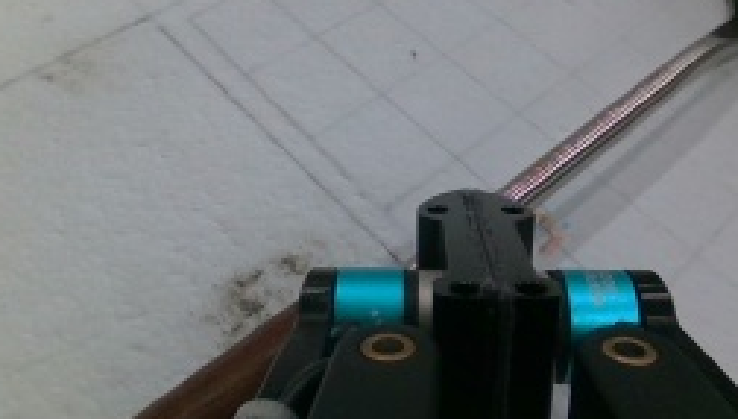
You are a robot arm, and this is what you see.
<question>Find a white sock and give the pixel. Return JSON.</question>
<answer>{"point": null}</answer>
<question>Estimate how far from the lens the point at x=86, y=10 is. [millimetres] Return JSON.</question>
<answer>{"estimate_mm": 154}</answer>
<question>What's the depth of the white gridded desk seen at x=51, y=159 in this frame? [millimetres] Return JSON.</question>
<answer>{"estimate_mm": 129}</answer>
